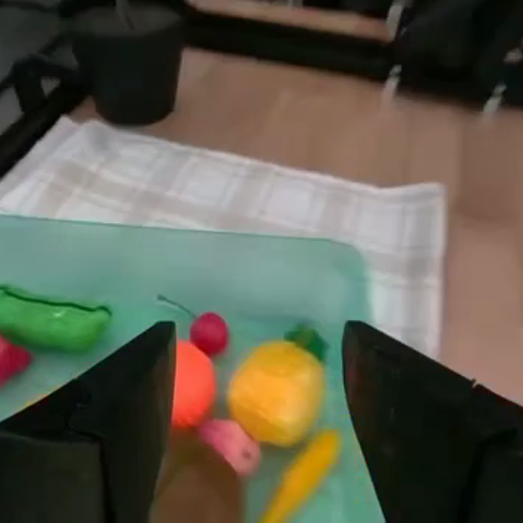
Is it true or false that the lemon lies on the side of the green pea pod opposite the right? false
Suppose a coordinate system puts the lemon at a lower x than the green pea pod. Toward which image side, right or left, does x increase? left
Looking from the camera, on which side of the carrot would you find the kiwi, left or right? left
Viewed from the camera, which direction does the carrot move if it trades places with the kiwi: left or right? left
